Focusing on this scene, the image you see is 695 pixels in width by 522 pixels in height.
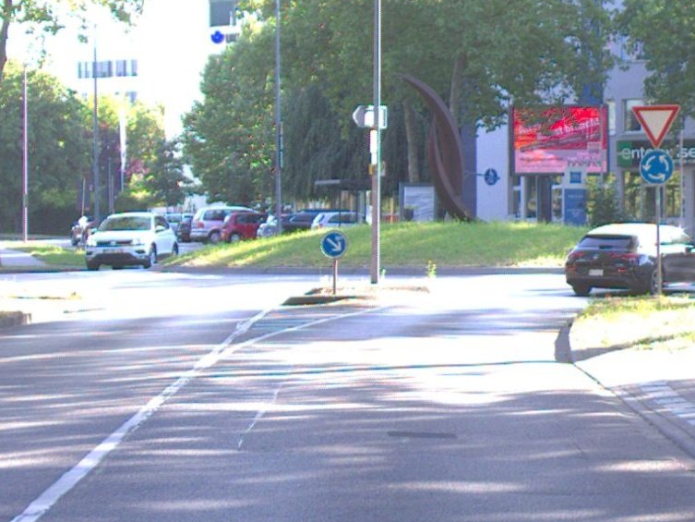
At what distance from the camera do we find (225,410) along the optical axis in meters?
23.8

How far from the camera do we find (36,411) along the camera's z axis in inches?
939

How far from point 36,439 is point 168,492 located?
3.81 m

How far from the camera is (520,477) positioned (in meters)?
18.6

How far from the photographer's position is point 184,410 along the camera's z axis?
23.7 m

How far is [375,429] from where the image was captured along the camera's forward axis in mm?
21983

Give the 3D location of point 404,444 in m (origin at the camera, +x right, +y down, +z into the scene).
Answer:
(0.38, 1.21, 20.91)

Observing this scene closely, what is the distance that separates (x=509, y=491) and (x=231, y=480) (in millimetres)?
1583

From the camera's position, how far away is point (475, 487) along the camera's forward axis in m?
17.9

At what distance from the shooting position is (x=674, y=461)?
65.5ft

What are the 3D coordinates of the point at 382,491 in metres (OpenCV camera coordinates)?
(0.19, 1.27, 17.49)

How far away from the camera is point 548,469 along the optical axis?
62.6ft

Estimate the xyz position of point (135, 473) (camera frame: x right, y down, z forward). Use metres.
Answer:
(-1.22, 1.21, 18.18)

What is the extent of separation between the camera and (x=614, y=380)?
2870 cm
